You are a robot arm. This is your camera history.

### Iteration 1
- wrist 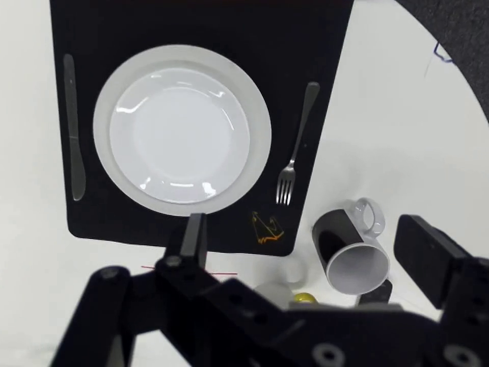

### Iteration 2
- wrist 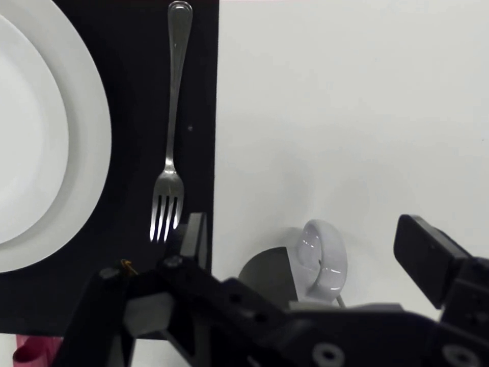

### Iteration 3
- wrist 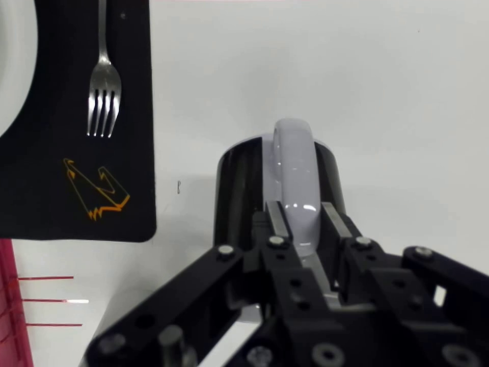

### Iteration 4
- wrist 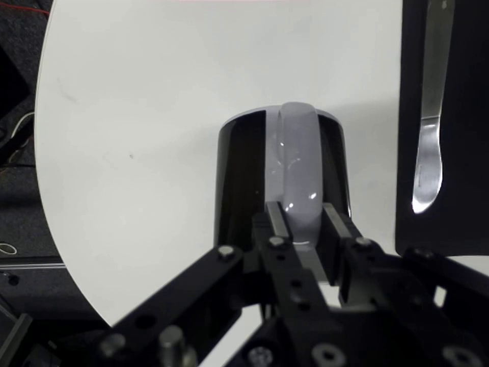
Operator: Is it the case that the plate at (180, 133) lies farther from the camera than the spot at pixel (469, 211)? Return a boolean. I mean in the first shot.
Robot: false
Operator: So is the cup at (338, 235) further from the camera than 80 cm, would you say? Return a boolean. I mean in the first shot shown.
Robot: false
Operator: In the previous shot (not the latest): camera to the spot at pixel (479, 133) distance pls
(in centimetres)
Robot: 35.1 cm, roughly.
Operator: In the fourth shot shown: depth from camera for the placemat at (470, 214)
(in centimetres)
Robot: The depth is 33.7 cm.
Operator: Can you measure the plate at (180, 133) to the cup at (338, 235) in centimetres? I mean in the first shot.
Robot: 26.3 cm or so.
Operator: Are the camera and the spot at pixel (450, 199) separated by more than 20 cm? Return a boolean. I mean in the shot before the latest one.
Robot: true
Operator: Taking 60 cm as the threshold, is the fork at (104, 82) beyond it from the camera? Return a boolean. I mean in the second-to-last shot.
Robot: false
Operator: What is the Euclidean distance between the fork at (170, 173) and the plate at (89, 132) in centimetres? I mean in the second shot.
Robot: My estimate is 7.2 cm.
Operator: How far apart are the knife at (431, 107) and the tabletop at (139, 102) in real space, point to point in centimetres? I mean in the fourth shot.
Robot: Somewhere around 22.2 cm.
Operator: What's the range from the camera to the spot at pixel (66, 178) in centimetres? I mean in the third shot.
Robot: 35.2 cm or so.
